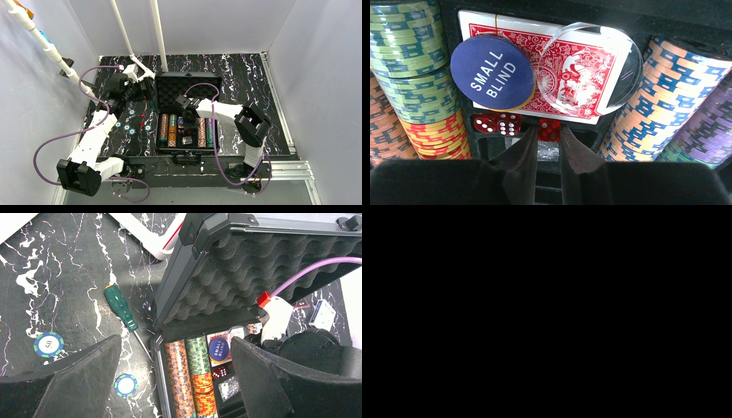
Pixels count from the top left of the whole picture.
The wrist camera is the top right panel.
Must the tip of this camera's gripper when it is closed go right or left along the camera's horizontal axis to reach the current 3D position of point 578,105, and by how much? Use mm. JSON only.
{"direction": "right", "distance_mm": 19}

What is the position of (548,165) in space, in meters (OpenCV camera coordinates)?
(-0.004, 0.067, 0.203)

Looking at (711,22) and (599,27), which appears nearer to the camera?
(711,22)

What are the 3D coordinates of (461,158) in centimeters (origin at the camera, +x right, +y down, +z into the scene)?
(-7.5, 4.5, 15.5)

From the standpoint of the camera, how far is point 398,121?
13.7cm

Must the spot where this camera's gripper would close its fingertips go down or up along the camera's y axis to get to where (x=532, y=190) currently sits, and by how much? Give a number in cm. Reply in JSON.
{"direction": "down", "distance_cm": 3.6}

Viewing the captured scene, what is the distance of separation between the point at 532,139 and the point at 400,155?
0.120 m

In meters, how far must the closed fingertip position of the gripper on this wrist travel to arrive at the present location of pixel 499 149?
0.072

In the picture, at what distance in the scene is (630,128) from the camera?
0.116 meters

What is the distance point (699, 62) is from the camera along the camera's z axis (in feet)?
0.262

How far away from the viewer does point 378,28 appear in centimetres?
7.9

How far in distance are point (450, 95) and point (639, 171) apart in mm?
119

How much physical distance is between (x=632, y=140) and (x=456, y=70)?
0.114 metres

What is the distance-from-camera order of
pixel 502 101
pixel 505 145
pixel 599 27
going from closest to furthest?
1. pixel 599 27
2. pixel 502 101
3. pixel 505 145

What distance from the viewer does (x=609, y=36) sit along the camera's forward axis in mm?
91

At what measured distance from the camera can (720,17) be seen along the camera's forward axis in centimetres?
6.2

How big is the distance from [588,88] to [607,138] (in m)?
0.048

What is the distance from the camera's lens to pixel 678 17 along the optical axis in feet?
0.209

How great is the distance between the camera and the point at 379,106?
12.1 cm

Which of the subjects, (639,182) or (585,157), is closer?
(639,182)

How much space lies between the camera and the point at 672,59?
0.085 metres

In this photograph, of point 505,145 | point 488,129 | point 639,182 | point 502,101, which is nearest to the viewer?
point 639,182

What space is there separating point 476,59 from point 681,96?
0.350 feet

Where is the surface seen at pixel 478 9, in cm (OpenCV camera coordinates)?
(-3.7, -4.8, 9.2)

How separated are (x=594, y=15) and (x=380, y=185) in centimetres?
8.2

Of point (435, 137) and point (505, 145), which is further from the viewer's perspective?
point (505, 145)

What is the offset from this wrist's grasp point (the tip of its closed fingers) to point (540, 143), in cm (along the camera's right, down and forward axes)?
(-0.8, 1.9, 3.0)
